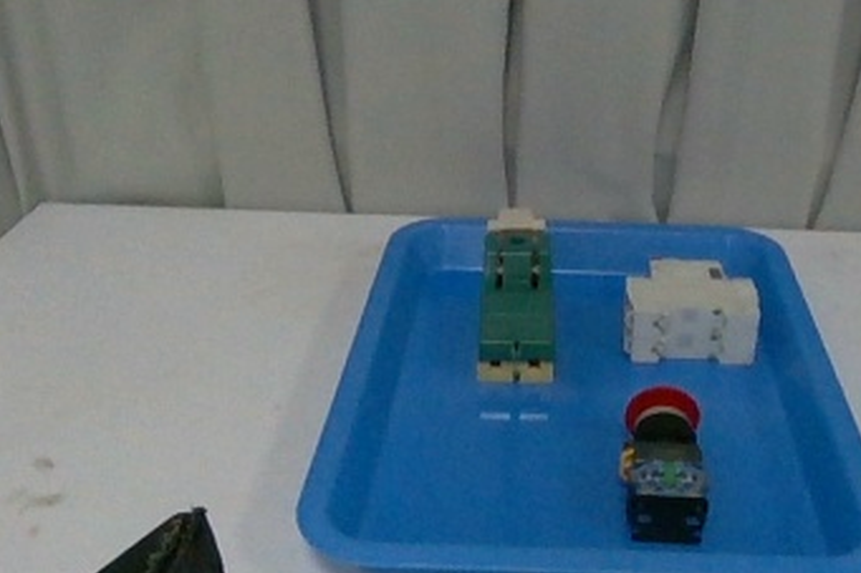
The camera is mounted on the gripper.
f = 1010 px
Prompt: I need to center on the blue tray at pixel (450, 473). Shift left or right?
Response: left

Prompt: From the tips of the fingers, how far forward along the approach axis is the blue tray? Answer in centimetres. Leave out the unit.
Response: 32.0

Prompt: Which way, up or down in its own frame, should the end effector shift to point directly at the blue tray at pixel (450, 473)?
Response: down

